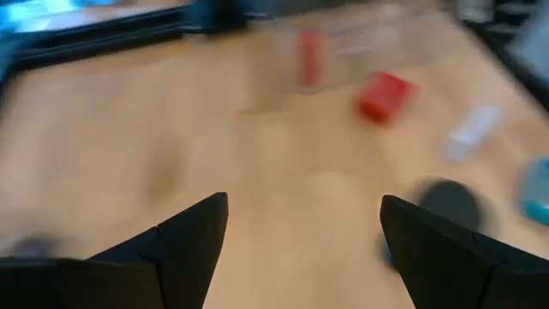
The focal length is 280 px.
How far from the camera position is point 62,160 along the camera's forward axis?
14.09 inches

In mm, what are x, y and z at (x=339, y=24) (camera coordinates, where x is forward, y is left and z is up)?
(444, -100, 214)

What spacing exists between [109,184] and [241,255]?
18.7 cm

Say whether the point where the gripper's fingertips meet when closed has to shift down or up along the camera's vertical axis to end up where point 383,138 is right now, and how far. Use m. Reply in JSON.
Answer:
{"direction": "up", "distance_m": 0.041}

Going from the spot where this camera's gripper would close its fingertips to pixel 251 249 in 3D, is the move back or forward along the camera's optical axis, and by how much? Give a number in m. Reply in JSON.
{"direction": "forward", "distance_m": 0.161}

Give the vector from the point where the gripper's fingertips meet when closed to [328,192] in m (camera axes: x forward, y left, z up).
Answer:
(0.184, -0.045, -0.018)

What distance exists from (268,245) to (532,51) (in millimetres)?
422

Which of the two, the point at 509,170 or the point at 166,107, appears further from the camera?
the point at 166,107

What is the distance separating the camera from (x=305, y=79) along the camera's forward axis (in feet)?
1.202

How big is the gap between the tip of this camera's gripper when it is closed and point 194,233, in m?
0.047

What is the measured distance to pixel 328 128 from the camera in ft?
1.111

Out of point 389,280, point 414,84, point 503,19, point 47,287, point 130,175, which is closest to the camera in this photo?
point 47,287

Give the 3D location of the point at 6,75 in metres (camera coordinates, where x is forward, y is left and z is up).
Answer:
(0.446, 0.439, 0.132)

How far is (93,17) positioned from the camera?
20.25 inches

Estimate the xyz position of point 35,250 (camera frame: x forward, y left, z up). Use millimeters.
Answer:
(294, 259, -99)

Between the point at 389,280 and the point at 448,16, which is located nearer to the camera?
the point at 389,280

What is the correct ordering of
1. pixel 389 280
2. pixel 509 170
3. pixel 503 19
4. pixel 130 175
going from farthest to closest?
pixel 503 19
pixel 130 175
pixel 509 170
pixel 389 280

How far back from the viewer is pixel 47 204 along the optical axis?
1.062ft

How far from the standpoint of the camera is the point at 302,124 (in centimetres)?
34.6

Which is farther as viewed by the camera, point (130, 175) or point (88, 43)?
point (88, 43)

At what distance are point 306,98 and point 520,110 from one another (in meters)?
0.252

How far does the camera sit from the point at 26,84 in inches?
17.67

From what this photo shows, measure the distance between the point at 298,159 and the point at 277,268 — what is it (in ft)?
0.396

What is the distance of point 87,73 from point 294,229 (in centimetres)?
42.6

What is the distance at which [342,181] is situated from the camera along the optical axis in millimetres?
299

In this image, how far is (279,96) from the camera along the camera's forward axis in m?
0.375

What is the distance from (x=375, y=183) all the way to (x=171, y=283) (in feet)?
0.859
